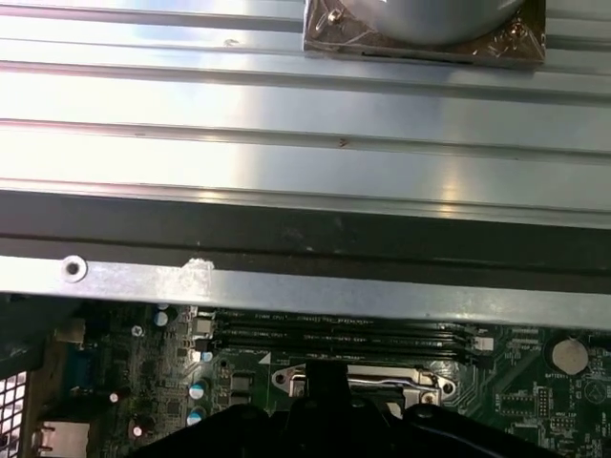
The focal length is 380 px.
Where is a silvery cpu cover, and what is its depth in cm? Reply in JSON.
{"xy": [487, 32], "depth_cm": 24.4}
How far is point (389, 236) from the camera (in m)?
0.068
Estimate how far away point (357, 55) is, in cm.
25.2
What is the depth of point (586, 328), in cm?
6.8
